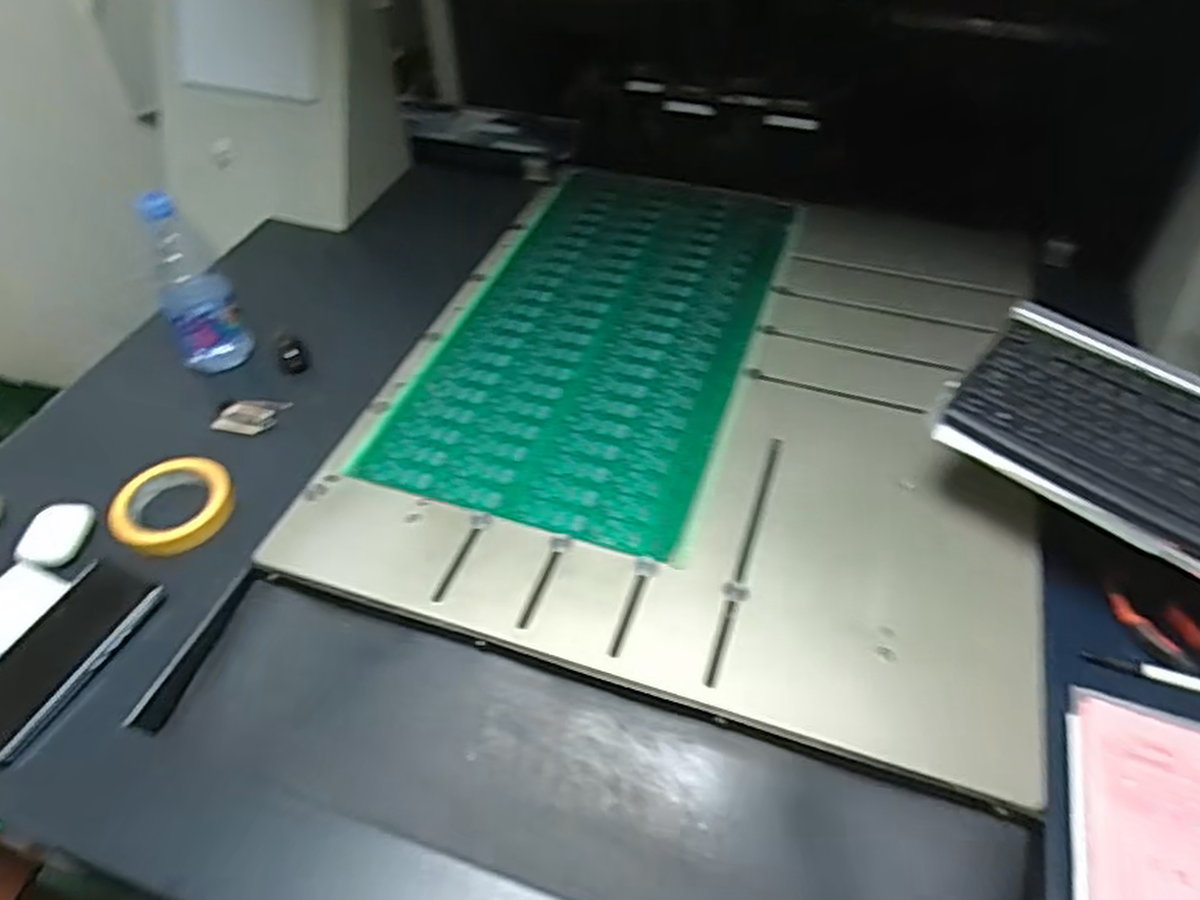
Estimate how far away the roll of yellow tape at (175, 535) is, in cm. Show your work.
Edges: (108, 508), (234, 507)
Actual size ≈ 11.8 cm
Size in the image = √((234 − 108)² + (508 − 507)²) = 126 px
Focal length ≈ 800 px
Distance = focal length × actual size / size in the image = 800 × 11.8 / 126 = 74.9 cm
